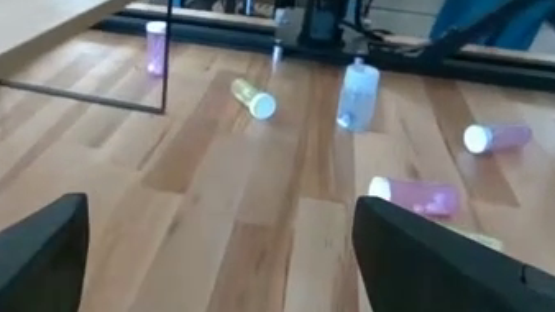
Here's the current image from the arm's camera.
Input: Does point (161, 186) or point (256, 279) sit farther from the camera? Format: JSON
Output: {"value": "point (161, 186)"}
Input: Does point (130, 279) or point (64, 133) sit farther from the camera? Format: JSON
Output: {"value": "point (64, 133)"}
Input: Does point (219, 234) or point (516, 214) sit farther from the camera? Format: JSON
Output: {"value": "point (516, 214)"}
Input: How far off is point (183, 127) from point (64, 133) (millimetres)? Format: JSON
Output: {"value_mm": 112}
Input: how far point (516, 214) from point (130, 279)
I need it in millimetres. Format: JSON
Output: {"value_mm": 308}
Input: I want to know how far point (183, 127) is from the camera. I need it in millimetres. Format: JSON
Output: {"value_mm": 507}
